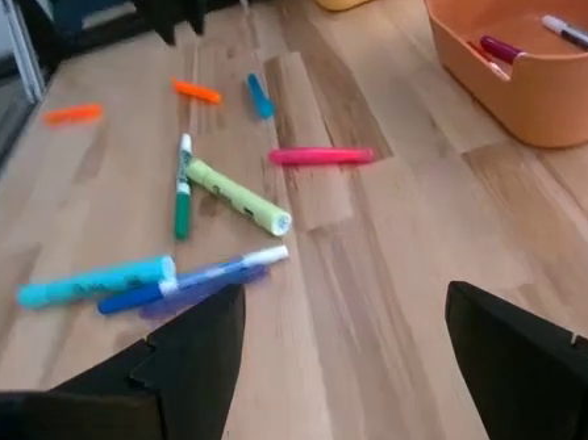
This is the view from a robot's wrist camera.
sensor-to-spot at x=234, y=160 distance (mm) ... 386
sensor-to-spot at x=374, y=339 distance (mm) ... 235
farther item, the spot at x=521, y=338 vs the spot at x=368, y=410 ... spot at x=368, y=410
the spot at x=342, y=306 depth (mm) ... 255
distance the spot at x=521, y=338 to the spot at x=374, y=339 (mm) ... 169
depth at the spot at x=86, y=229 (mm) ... 378
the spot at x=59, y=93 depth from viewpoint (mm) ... 608
